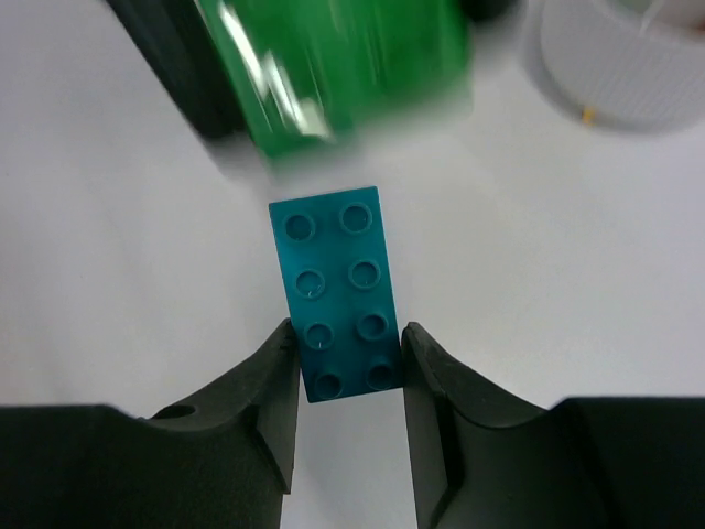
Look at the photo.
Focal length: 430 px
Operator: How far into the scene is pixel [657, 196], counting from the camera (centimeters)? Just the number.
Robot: 29.7
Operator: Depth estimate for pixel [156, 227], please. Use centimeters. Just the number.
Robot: 34.2
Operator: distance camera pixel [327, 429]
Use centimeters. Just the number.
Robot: 28.2
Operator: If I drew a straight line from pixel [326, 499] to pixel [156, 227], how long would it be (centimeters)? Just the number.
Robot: 23.7
